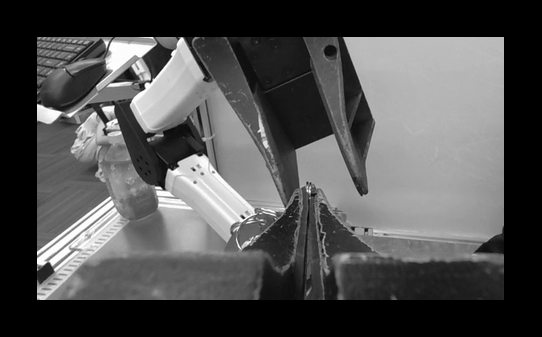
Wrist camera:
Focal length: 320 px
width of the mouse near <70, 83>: 0.050 metres.
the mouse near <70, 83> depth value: 0.439 metres.
